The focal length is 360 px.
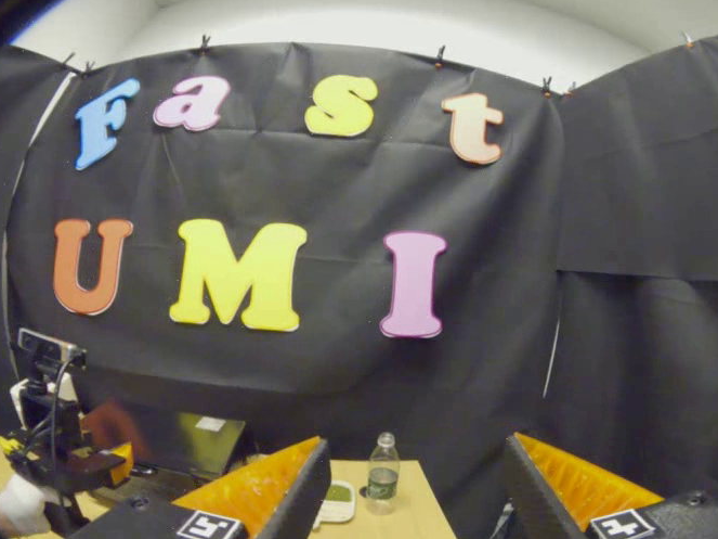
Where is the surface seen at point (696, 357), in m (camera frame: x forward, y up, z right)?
(0.397, -0.166, 0.629)

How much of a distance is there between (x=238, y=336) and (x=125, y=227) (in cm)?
50.8

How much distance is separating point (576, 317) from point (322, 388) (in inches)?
27.51

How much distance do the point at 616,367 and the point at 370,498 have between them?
63.9cm

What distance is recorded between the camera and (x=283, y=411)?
32.81 inches

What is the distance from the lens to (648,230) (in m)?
0.57

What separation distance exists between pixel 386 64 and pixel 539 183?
64.6cm

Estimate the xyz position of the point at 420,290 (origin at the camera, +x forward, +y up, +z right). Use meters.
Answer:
(0.862, -0.058, 0.155)

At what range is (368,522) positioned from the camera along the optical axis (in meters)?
0.52

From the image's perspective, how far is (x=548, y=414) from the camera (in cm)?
78.8

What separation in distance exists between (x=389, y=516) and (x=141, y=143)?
1.29 metres

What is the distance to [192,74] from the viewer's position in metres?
0.88

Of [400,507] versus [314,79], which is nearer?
[400,507]

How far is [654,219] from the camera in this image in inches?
21.65

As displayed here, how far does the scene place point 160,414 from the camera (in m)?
0.59

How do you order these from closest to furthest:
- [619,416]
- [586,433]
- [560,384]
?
[619,416]
[586,433]
[560,384]

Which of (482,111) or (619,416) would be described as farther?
(482,111)

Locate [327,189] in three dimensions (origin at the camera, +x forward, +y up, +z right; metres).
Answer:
(0.902, 0.242, -0.087)

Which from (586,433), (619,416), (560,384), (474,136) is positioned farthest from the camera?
(474,136)

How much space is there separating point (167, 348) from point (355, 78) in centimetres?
103.0

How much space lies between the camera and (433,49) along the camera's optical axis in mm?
967

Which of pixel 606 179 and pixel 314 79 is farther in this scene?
pixel 314 79

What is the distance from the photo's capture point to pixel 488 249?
0.89 meters
